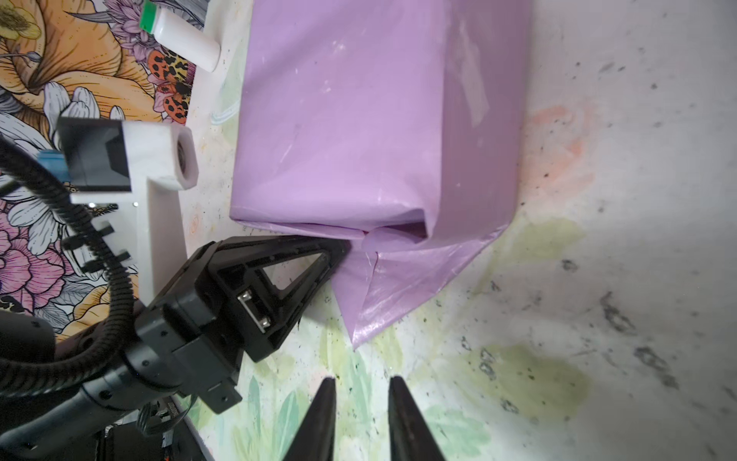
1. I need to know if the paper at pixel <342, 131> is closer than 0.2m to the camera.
yep
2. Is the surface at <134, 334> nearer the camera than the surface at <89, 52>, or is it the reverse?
the surface at <134, 334>
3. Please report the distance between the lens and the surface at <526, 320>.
~0.114m
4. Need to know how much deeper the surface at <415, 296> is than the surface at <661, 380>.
~0.060m
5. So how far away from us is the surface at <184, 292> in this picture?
~0.123m
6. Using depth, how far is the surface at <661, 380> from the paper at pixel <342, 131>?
~0.136m
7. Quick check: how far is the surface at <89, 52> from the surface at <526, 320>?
~0.797m
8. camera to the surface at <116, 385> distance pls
~0.142m
